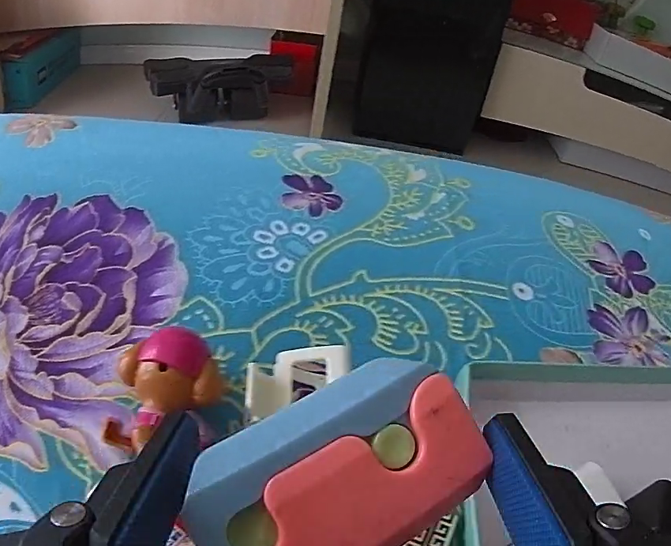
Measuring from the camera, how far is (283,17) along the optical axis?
123.4 cm

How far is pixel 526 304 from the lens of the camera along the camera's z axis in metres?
0.296

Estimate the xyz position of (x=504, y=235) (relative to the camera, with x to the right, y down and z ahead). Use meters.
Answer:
(0.123, -0.028, 0.338)

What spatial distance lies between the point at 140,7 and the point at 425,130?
909mm

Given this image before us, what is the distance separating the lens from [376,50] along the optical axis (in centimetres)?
113.0

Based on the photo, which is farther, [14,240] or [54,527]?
[14,240]

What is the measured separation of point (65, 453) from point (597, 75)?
1439 millimetres

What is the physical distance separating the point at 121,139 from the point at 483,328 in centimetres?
31.7

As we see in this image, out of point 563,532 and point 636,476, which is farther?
point 636,476

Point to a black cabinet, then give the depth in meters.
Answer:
[438, 24], 1.067 meters

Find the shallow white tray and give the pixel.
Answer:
(477, 387)

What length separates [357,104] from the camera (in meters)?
1.266

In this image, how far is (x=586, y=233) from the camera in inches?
14.09

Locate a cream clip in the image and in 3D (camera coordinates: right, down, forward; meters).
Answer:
(300, 375), at (-0.016, 0.047, 0.216)

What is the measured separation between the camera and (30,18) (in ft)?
3.830

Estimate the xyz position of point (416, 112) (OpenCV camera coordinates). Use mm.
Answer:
(215, -428, 1234)

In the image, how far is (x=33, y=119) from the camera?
37.7cm

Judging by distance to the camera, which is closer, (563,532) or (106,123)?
(563,532)

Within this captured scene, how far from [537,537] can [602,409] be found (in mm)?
210

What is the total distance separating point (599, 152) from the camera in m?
1.345
